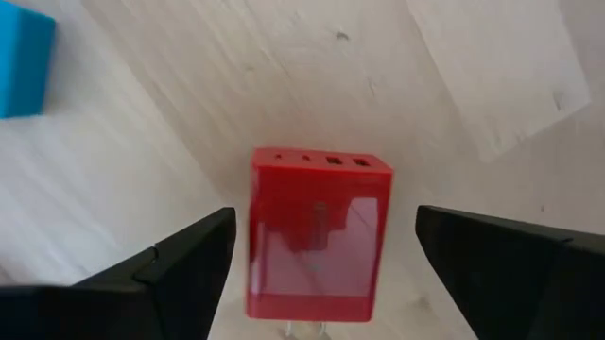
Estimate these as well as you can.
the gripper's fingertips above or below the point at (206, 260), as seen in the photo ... above
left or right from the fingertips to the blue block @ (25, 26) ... left
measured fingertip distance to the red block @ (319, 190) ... 2 centimeters
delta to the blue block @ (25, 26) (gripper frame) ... 9 centimeters to the left, 6 centimeters up, 1 centimeter forward
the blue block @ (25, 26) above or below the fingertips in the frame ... above
